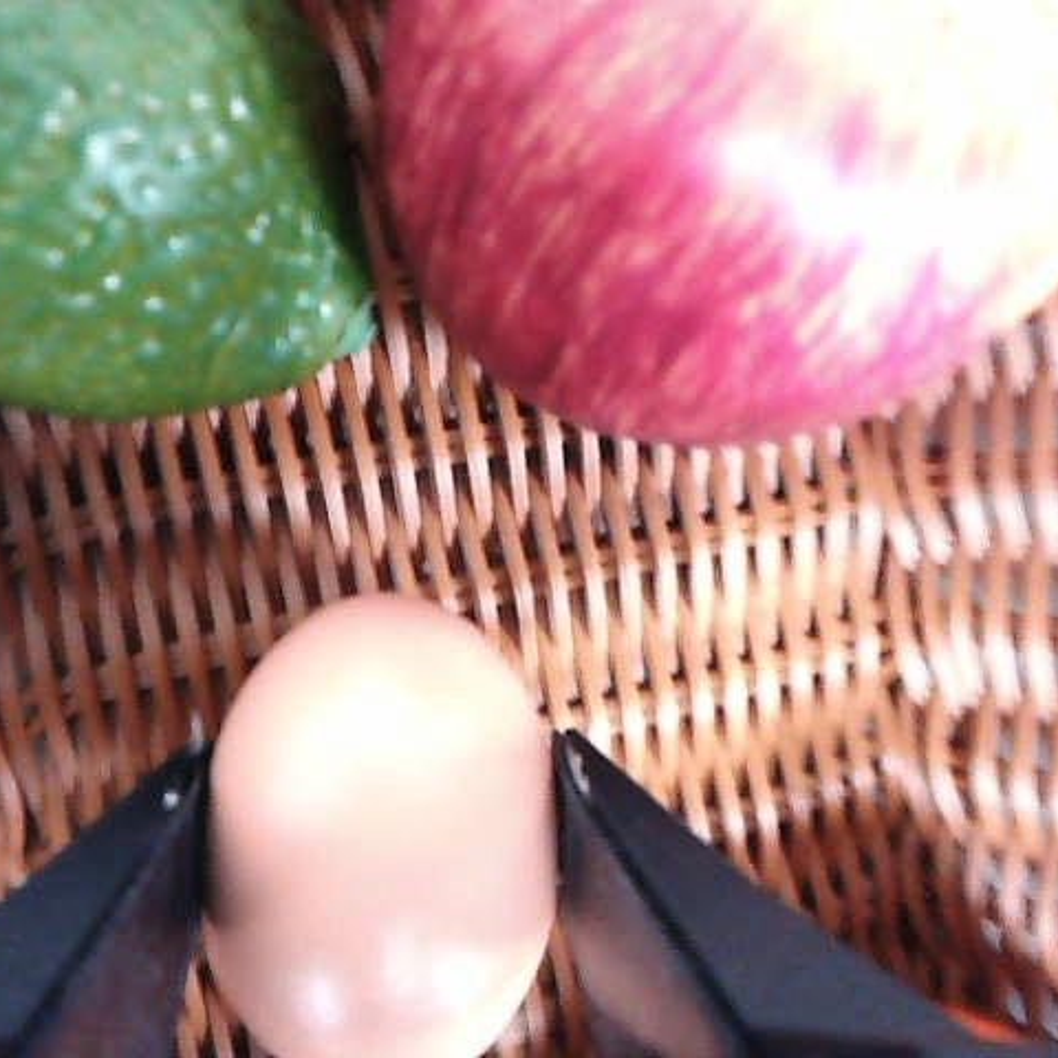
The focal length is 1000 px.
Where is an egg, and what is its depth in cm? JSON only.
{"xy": [384, 869], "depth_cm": 10.3}
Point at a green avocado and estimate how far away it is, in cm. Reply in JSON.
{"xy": [80, 208], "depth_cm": 8.5}
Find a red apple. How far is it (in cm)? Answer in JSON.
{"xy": [697, 219], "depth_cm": 7.1}
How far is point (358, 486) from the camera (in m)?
0.140
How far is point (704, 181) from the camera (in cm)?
6.9
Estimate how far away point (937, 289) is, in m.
0.073
